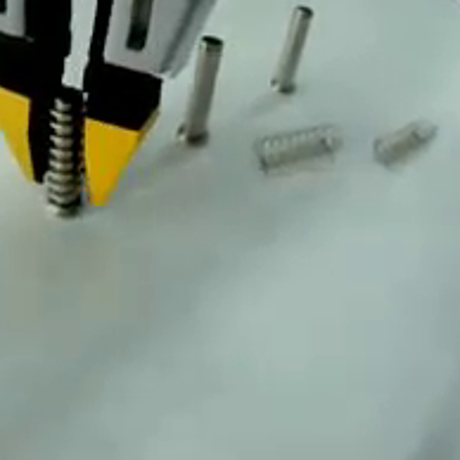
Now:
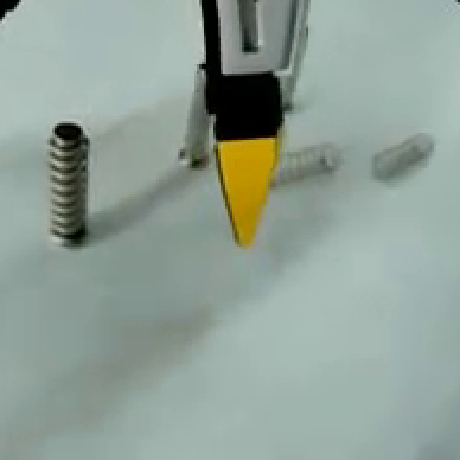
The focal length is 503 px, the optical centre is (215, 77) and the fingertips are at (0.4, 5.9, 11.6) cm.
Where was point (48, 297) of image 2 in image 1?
[45, 275]
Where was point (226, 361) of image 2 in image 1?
[223, 349]
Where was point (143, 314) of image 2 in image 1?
[140, 296]
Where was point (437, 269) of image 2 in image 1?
[436, 258]
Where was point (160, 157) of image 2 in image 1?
[159, 134]
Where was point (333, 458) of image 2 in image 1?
[330, 447]
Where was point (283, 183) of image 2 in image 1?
[283, 163]
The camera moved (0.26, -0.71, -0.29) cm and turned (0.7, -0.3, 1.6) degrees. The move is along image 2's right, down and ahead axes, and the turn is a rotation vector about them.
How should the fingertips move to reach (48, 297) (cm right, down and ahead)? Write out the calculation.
Same point in image 1: (45, 275)
Lens distortion: too large to triangulate
Depth by eye ≈ 17.7 cm
Right of the camera ≈ -6.6 cm
Down from the camera ≈ 8.7 cm
From the fingertips = (right, down, depth) − fingertips = (-6.6, 8.7, 17.7) − (0.4, 5.9, 11.6) = (-7.0, 2.8, 6.1) cm
Is that point where the fingertips would close? no
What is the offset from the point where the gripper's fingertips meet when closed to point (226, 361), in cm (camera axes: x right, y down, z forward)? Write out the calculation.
Same point in image 1: (223, 349)
Lens distortion: too large to triangulate
Depth by eye ≈ 16.5 cm
Right of the camera ≈ 0.4 cm
Down from the camera ≈ 10.6 cm
From the fingertips = (right, down, depth) − fingertips = (0.4, 10.6, 16.5) − (0.4, 5.9, 11.6) = (0.0, 4.7, 4.9) cm
Is that point where the fingertips would close? no
